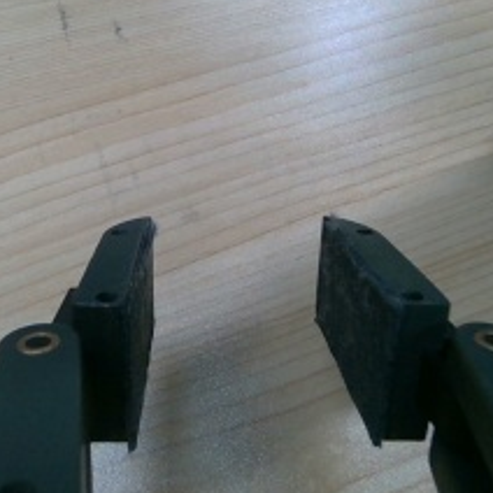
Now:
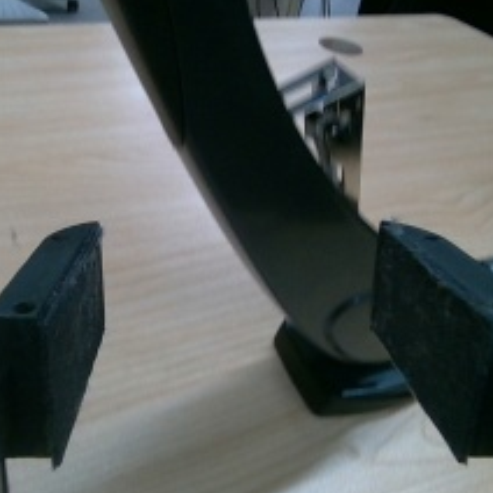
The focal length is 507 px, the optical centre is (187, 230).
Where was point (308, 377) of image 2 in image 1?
out of view
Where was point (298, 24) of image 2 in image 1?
out of view
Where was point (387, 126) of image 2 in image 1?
out of view
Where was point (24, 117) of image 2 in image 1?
out of view
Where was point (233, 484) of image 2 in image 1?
[474, 317]
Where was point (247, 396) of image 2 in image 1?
[474, 202]
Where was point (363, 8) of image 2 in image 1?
out of view
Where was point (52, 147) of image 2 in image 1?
out of view
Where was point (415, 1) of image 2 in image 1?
out of view
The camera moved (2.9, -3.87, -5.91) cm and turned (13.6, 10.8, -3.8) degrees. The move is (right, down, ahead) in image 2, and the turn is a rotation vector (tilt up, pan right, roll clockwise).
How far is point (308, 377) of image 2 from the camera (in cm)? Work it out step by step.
Same point in image 1: out of view, so can't triangulate
Depth ≈ 21.6 cm
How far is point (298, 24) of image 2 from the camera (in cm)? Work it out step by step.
Same point in image 1: out of view, so can't triangulate
Depth ≈ 59.4 cm
